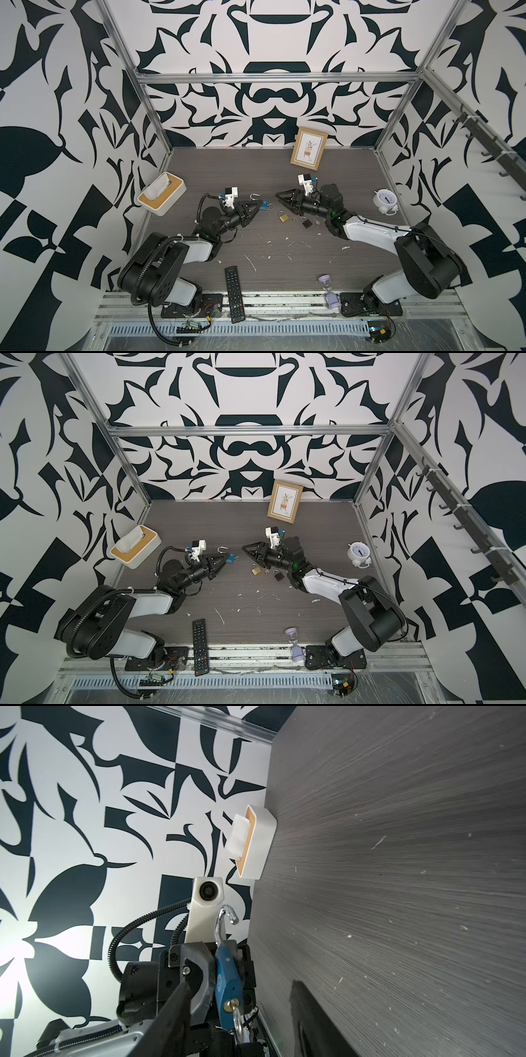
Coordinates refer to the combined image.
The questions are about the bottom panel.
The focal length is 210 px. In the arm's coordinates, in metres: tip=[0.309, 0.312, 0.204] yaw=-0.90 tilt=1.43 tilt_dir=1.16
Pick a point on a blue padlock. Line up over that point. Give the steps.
Blue padlock: at (228, 975)
Going straight down, the gripper lands at: (506, 1001)
Offset right in the picture ≈ -0.040 m
Offset up in the picture ≈ 0.014 m
Picture right, in the arm's axes = (cos(yaw), sin(yaw)) = (cos(-0.90), sin(-0.90)) = (0.622, -0.783)
Picture up, in the arm's axes = (-sin(yaw), cos(yaw)) = (0.783, 0.622)
Move = offset right * picture right + offset up * picture up = -0.040 * (0.622, -0.783) + 0.014 * (0.783, 0.622) = (-0.014, 0.040) m
New position = tip + move = (0.309, 0.312) + (-0.014, 0.040) = (0.295, 0.352) m
Length of the move = sqrt((-0.014)^2 + 0.040^2) = 0.042 m
Lined up to begin with (within 0.02 m)? 0.042 >= 0.02, so no
